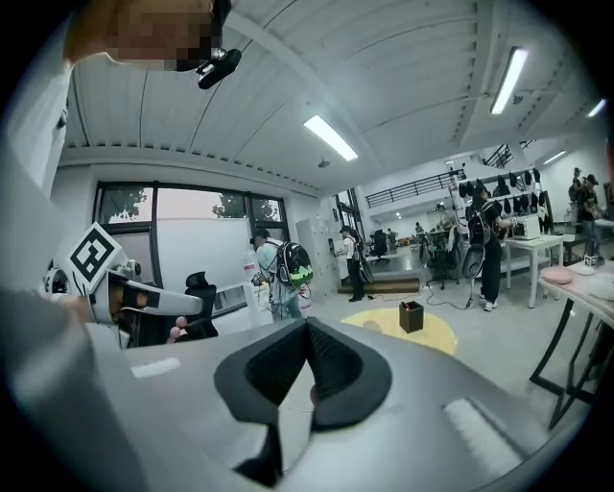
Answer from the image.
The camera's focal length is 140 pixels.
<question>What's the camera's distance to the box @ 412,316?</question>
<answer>531mm.</answer>
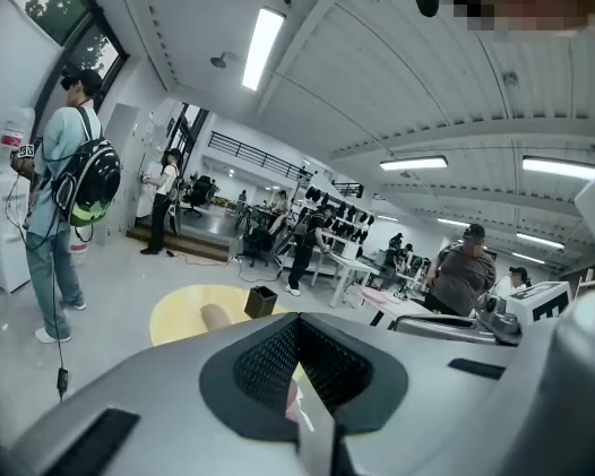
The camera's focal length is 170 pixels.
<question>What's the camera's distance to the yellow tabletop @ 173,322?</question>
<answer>479mm.</answer>
